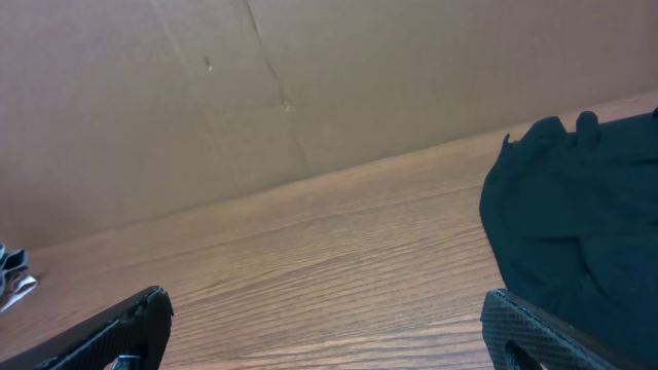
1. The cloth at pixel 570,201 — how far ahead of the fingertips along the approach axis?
roughly 251 mm
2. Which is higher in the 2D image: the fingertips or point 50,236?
point 50,236
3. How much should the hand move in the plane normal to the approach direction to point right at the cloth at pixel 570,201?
265 mm to the right, 97 mm down
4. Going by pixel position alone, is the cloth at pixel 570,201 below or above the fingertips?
above
